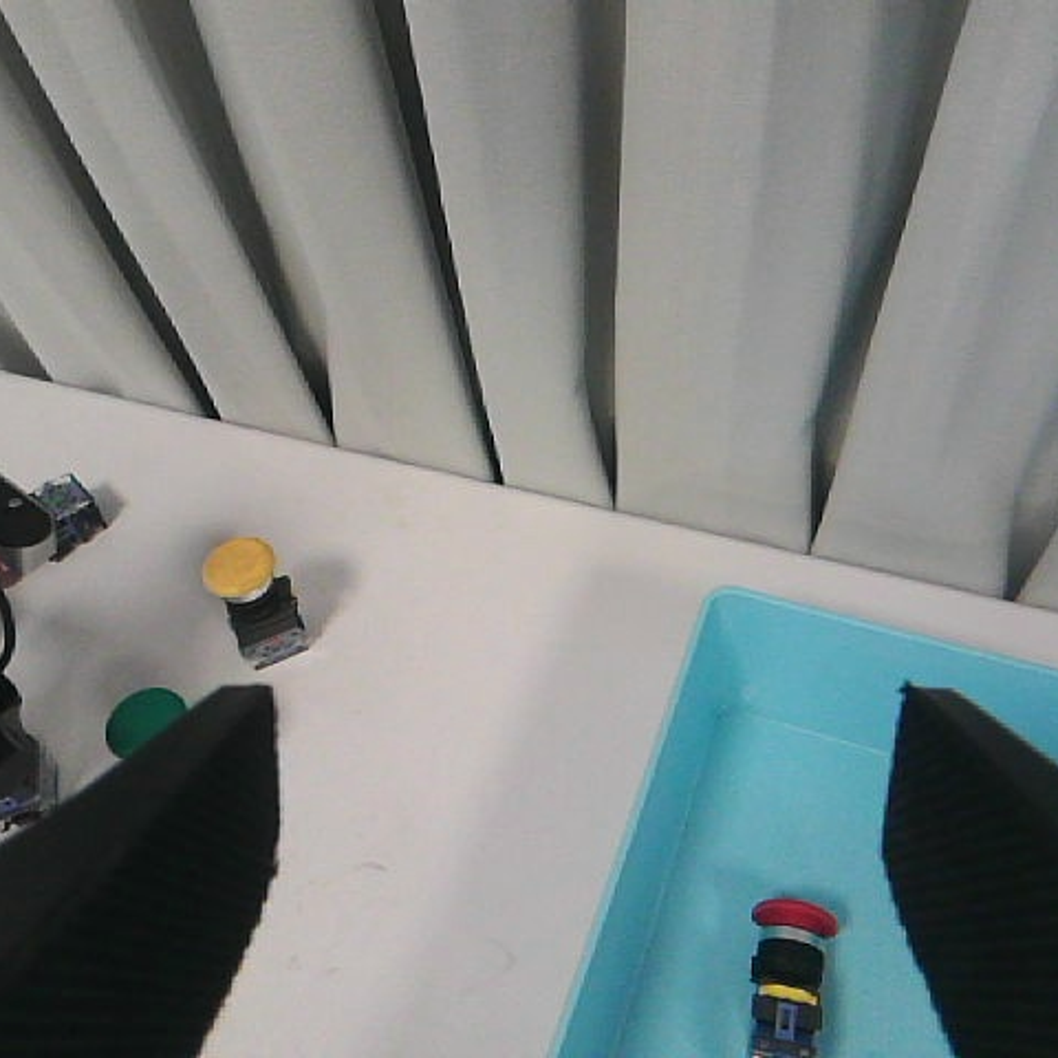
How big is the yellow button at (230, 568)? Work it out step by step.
Physical span ≈ 3.8 cm
Edge pixels: (203, 568), (274, 568)
Span in pixels = 274 − 203 = 71 px
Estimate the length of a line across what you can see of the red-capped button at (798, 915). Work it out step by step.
Physical span ≈ 3.7 cm
Edge pixels: (755, 908), (837, 923)
Span in pixels = √((837 − 755)² + (923 − 908)²) = 83 px
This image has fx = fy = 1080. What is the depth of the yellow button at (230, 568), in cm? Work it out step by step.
Depth = focal length × physical span / span in pixels = 1080 × 3.8 / 71 = 57.8 cm
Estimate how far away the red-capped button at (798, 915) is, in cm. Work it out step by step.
Depth = focal length × physical span / span in pixels = 1080 × 3.7 / 83 = 48.1 cm
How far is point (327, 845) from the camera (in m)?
0.561
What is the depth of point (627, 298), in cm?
52.5
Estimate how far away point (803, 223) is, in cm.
45.9
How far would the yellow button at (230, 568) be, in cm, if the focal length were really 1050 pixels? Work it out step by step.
Depth = focal length × physical span / span in pixels = 1050 × 3.8 / 71 = 56.2 cm
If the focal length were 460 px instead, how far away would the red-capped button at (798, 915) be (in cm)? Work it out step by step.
Depth = focal length × physical span / span in pixels = 460 × 3.7 / 83 = 20.5 cm
